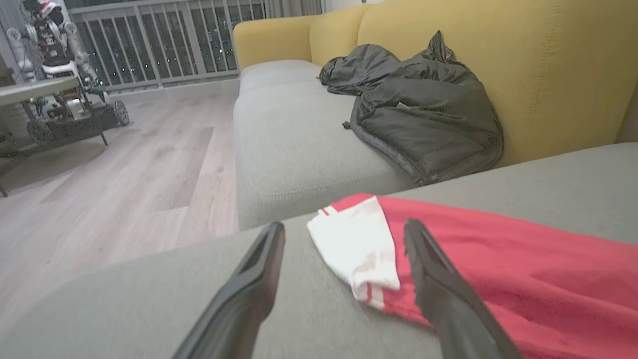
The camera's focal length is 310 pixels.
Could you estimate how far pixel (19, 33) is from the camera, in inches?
It's 87.4 in away.
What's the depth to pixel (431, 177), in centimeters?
That's 53.9 cm.
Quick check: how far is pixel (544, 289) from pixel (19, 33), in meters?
It comes to 3.288 m.
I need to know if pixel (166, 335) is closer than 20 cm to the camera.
Nope
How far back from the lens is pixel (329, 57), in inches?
It's about 81.5 in away.
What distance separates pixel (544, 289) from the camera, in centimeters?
20.2 cm.
